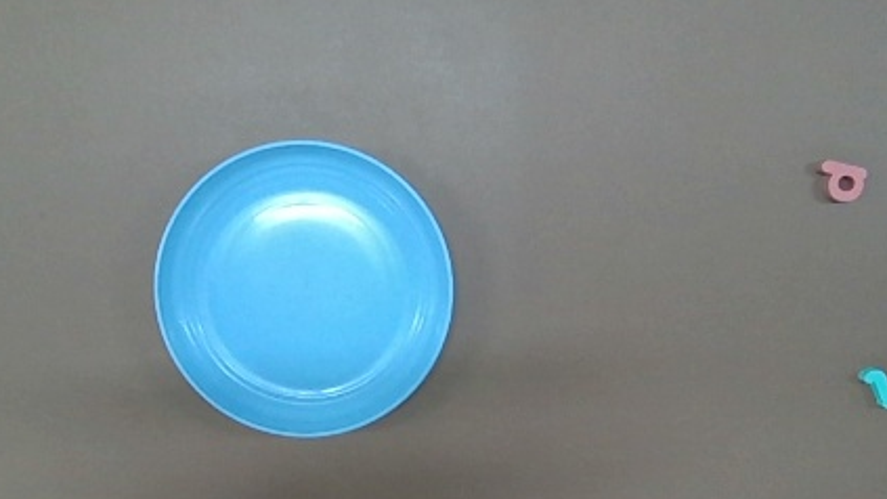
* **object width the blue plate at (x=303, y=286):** 20 cm
